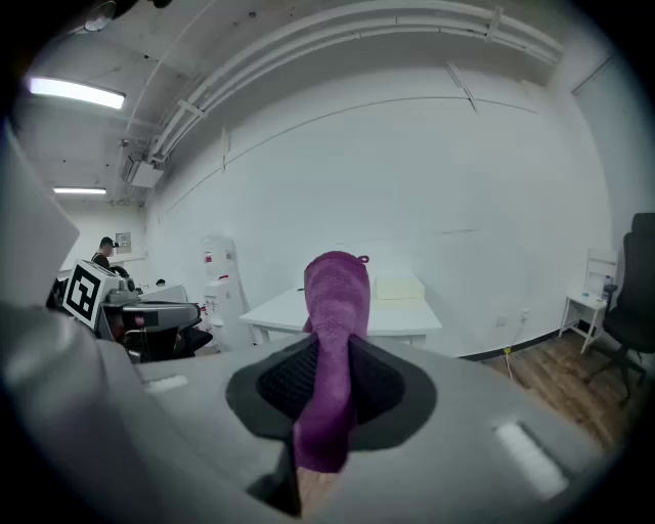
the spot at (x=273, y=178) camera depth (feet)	4
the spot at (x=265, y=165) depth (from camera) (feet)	4
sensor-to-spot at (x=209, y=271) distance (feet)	4
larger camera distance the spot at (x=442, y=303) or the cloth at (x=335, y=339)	spot at (x=442, y=303)
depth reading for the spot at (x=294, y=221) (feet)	4
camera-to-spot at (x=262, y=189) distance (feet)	4
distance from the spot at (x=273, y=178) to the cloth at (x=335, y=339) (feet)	5
